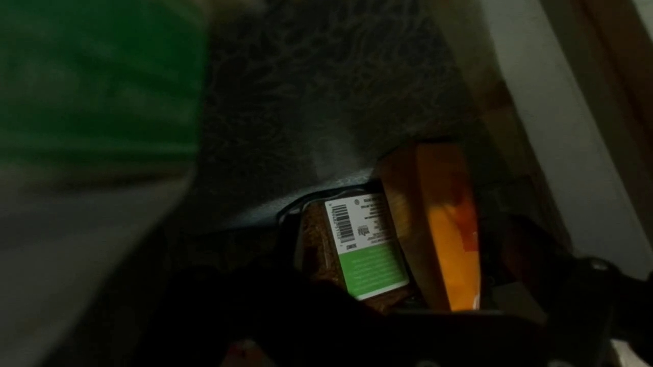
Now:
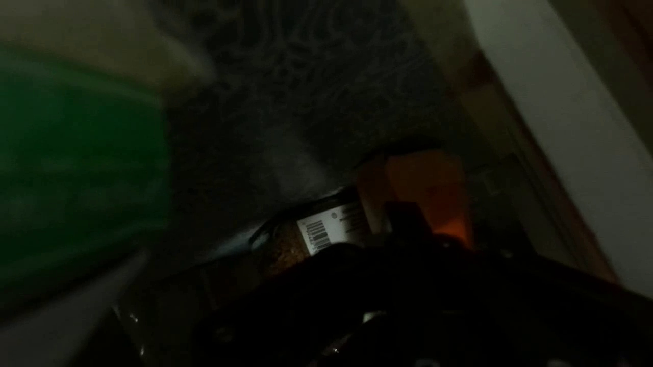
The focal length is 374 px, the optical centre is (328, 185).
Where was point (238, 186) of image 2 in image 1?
[291, 161]
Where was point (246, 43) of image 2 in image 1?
[339, 57]
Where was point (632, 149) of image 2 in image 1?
[607, 174]
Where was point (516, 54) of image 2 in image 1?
[530, 87]
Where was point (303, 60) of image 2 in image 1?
[370, 72]
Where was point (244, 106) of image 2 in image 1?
[320, 98]
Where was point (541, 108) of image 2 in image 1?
[543, 133]
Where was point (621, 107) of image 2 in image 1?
[604, 140]
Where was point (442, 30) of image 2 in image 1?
[474, 62]
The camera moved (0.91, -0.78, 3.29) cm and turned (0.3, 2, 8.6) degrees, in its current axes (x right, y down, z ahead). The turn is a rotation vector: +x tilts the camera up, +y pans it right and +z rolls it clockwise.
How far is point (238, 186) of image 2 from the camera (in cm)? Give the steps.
Match in image 1: (291, 161)
Lens distortion: small
With the camera's turn undone = (291, 161) rotated by (-0.3, -2, -8.6) degrees = (275, 170)
Shift in x = 275 - 238 = 37 px
Pixels from centre = 275 - 328 = -53 px
Depth = (focal length × move right - pixels from centre × move ahead) / shift = (374 × 0.91 - (-53) × 3.29) / 37 = (340.34 - (-174.37)) / 37 = 514.71 / 37 = 13.9 cm
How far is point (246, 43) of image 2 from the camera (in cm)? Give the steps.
Match in image 1: (339, 57)
Lens distortion: small
With the camera's turn undone = (339, 57) rotated by (-0.3, -2, -8.6) degrees = (307, 60)
Shift in x = 307 - 246 = 61 px
Pixels from centre = 307 - 328 = -21 px
Depth = (focal length × move right - pixels from centre × move ahead) / shift = (374 × 0.91 - (-21) × 3.29) / 61 = (340.34 - (-69.09)) / 61 = 409.43 / 61 = 6.7 cm
